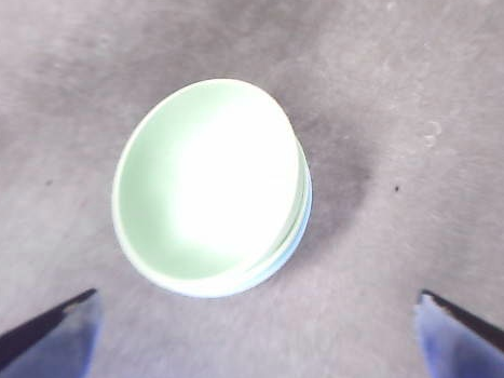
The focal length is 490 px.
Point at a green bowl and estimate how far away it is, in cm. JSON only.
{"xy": [212, 188], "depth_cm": 36.7}
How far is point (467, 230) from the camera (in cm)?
34.5
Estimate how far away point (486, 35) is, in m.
0.388
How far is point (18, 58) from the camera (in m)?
0.490
